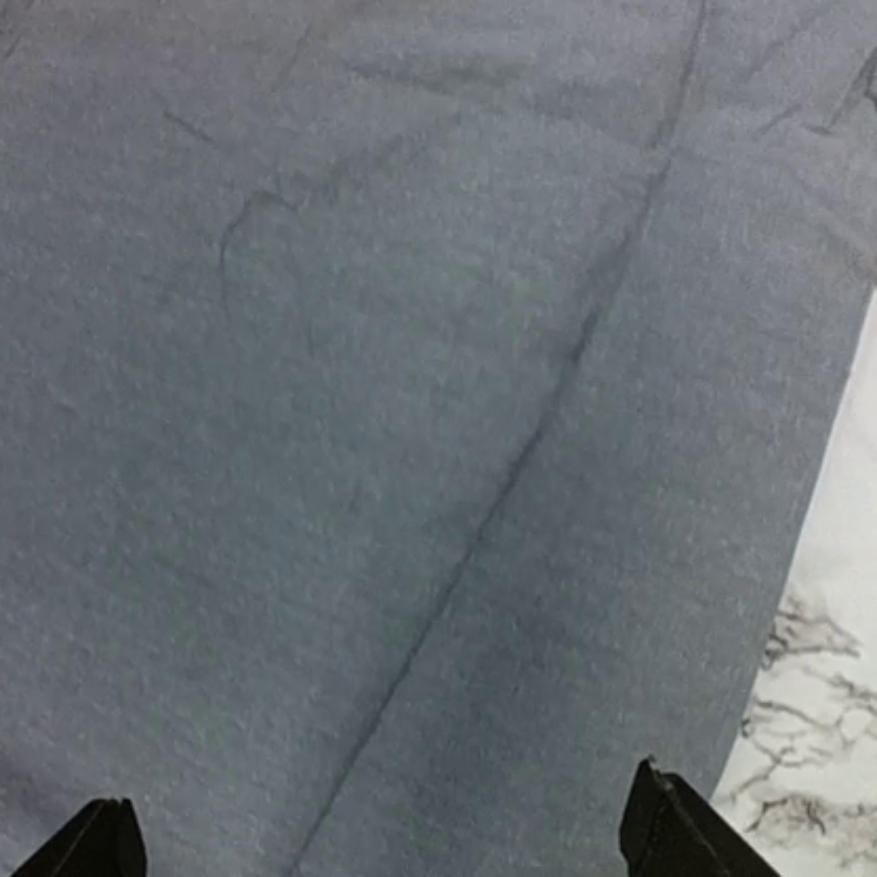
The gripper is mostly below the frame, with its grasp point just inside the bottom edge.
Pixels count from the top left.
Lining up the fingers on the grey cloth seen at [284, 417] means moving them 0.9 inches to the left and 0.5 inches up.
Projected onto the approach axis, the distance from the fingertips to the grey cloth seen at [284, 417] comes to 5.1 inches.
